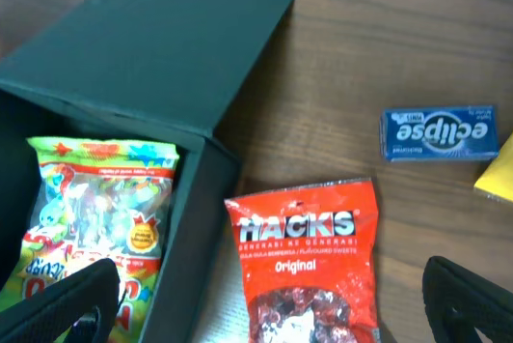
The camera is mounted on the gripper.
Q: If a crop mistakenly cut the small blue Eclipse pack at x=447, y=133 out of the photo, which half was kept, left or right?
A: left
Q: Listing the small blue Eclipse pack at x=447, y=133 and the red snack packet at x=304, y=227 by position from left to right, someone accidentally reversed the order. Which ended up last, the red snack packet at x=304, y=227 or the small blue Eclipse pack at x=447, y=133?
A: the red snack packet
